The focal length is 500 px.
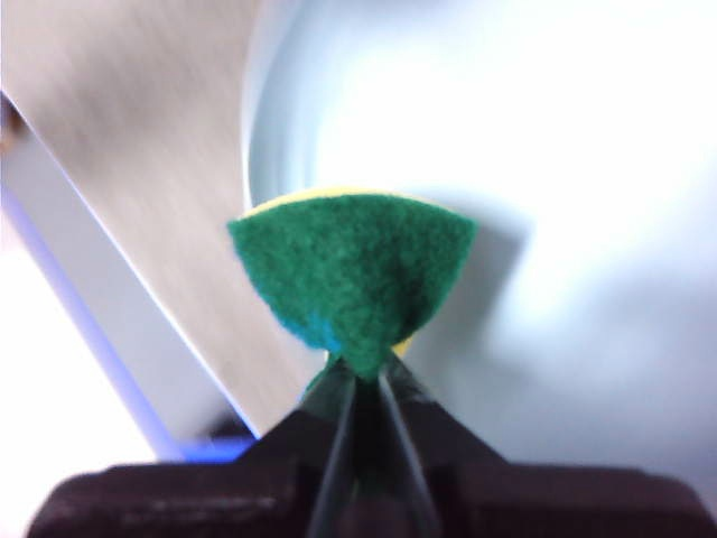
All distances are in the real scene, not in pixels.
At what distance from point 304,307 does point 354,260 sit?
0.060 feet

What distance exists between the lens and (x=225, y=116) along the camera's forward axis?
296 millimetres

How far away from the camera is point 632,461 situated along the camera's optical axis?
20.8cm

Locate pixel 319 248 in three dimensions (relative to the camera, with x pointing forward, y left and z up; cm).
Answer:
(12.9, 1.2, 0.5)

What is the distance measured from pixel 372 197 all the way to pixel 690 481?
178 millimetres

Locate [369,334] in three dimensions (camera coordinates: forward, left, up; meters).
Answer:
(0.123, 0.000, -0.016)

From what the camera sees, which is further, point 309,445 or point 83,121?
point 83,121

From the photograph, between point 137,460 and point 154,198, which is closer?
point 137,460

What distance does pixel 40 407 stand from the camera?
0.954ft

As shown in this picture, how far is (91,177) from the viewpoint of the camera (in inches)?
12.36

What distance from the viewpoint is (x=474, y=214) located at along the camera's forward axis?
23.9 centimetres

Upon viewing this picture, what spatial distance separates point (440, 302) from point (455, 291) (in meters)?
0.096

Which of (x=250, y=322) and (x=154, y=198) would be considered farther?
(x=154, y=198)

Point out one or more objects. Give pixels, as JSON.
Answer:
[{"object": "plate", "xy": [539, 168]}]

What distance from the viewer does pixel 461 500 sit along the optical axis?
0.183 ft

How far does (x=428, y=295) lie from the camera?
13.6 centimetres

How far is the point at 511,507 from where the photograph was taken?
53 millimetres

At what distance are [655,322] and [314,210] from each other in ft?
0.536
